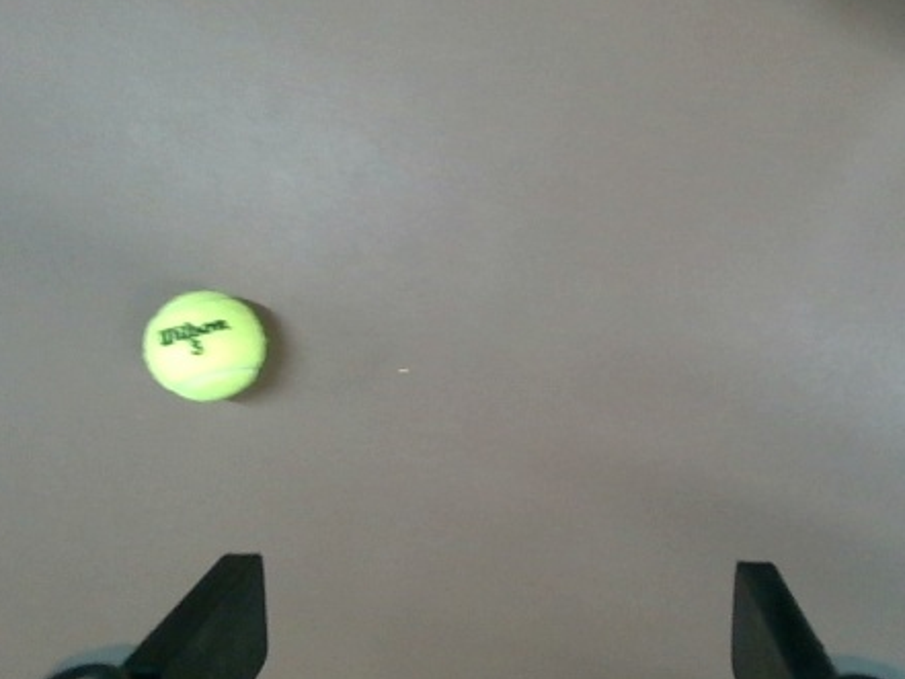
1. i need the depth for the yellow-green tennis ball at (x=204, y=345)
48cm
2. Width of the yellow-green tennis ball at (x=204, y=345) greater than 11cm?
No
